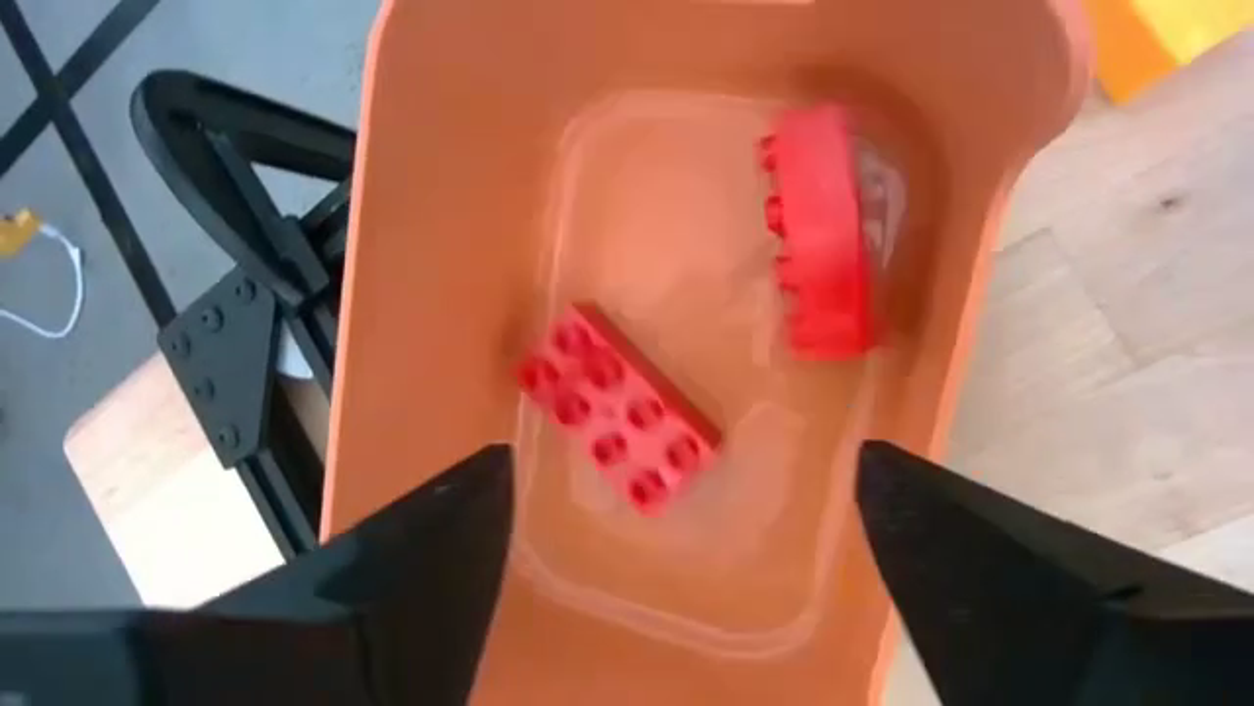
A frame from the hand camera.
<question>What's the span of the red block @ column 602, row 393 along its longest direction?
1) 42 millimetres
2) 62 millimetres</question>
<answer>2)</answer>
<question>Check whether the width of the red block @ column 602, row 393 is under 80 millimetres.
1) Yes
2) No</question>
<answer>1)</answer>
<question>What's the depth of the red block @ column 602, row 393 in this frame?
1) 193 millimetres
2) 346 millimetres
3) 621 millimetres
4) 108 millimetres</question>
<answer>1)</answer>
